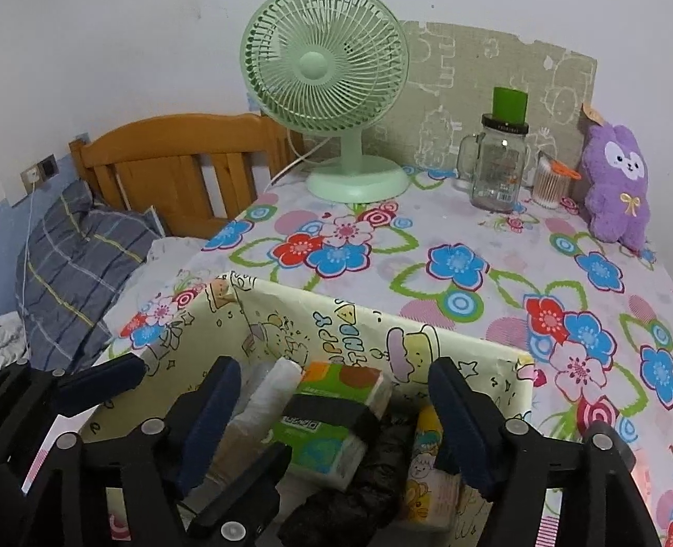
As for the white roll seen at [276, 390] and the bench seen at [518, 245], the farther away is the bench.
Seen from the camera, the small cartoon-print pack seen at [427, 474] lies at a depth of 13.3 centimeters.
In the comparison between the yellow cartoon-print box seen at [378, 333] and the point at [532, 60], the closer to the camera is the yellow cartoon-print box seen at [378, 333].
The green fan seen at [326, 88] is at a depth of 33.6 centimeters.
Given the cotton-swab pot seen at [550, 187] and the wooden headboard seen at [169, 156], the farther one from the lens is the wooden headboard.
